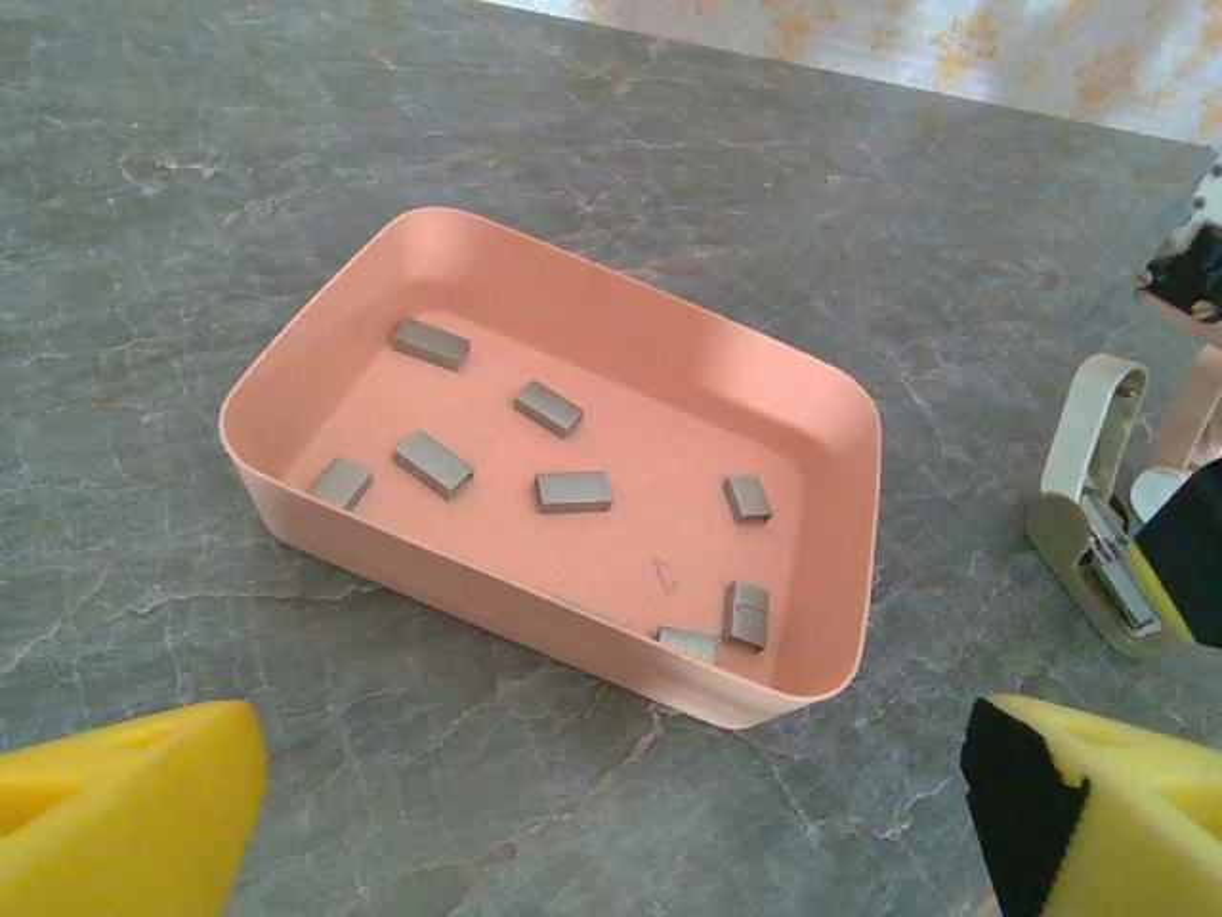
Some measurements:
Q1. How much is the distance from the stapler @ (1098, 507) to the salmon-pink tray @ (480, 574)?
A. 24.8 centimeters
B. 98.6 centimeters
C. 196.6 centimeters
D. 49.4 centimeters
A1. A.

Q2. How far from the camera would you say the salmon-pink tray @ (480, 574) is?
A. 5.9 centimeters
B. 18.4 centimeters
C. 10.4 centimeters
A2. B.

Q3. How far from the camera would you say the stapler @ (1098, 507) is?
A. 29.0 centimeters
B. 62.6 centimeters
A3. A.

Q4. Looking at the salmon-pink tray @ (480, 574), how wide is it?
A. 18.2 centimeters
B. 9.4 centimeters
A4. A.

